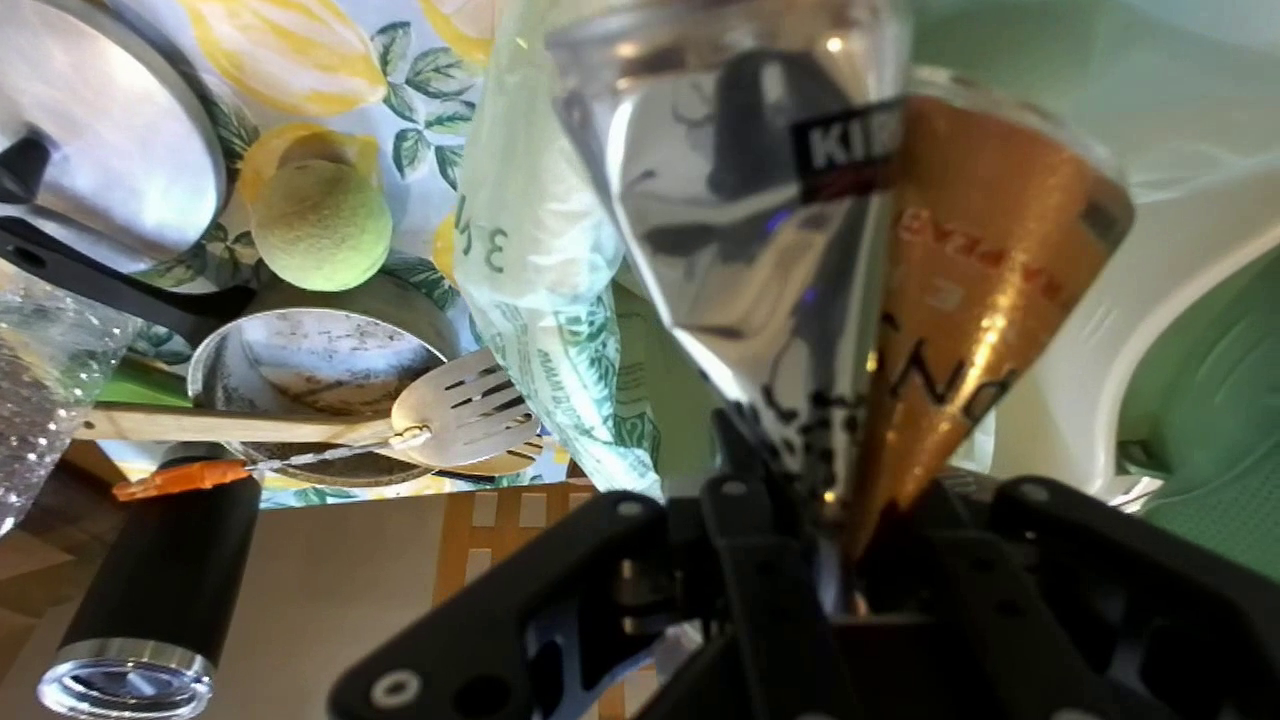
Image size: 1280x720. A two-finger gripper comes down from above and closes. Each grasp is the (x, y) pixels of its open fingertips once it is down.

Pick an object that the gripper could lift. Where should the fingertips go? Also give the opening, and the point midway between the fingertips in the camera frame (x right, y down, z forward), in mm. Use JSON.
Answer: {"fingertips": [[236, 180], [409, 254]], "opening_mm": 88, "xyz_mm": [-165, -76, 381]}

